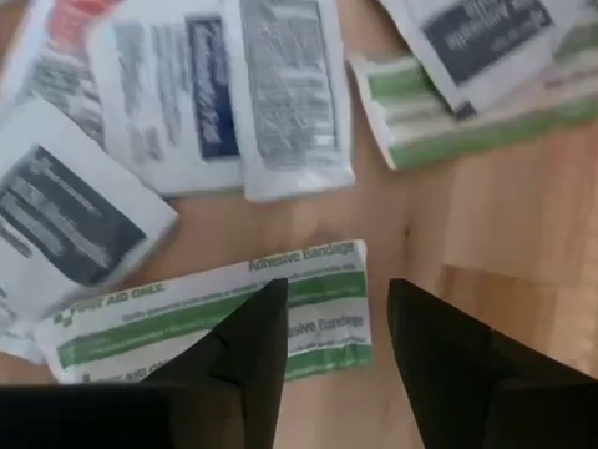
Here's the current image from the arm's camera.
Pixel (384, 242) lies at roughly 11.1 centimeters from the camera.
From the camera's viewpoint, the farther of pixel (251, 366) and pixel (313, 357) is pixel (313, 357).
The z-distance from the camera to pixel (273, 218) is 10.8 centimeters.
